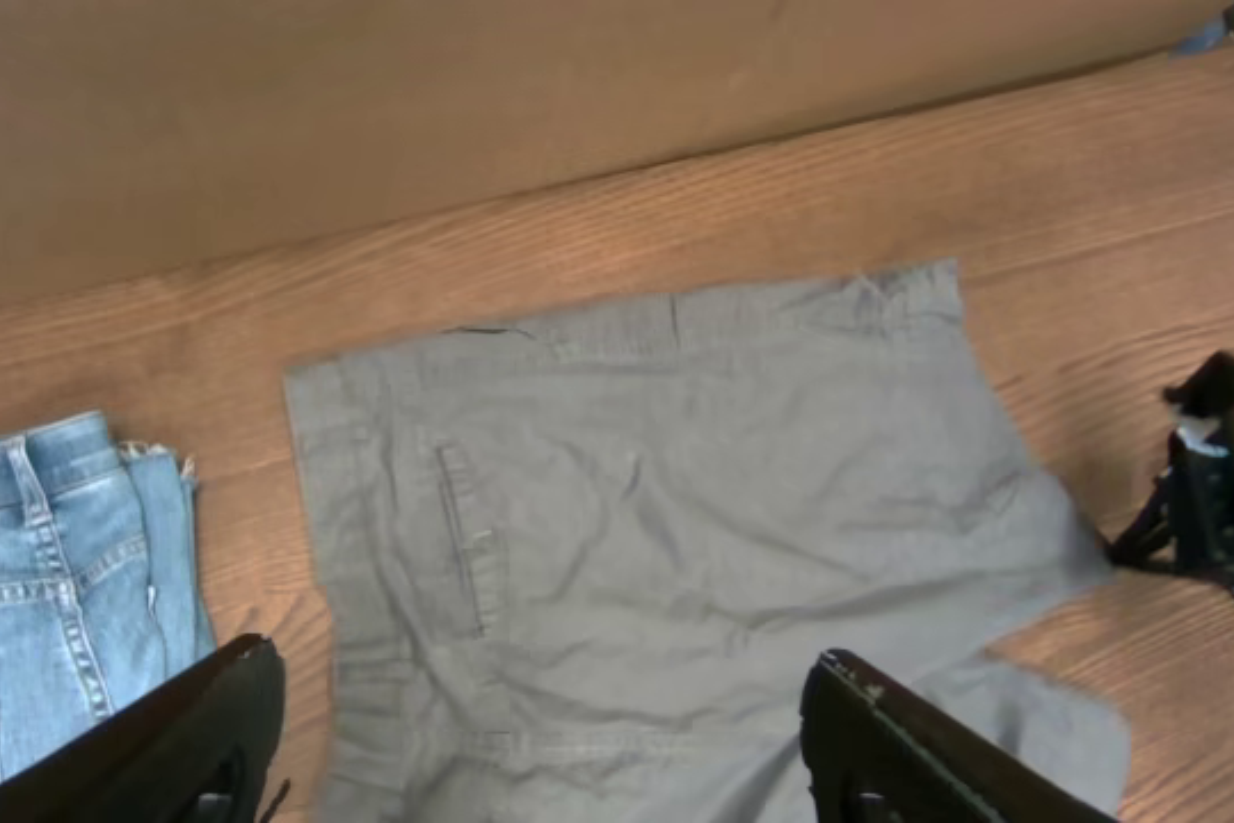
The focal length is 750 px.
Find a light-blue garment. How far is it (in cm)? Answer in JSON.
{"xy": [10, 613], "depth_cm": 40.5}
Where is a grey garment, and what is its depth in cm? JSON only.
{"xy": [654, 492], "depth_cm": 52.6}
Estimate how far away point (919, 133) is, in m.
0.663
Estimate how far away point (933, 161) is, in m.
0.654
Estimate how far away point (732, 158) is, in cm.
63.2
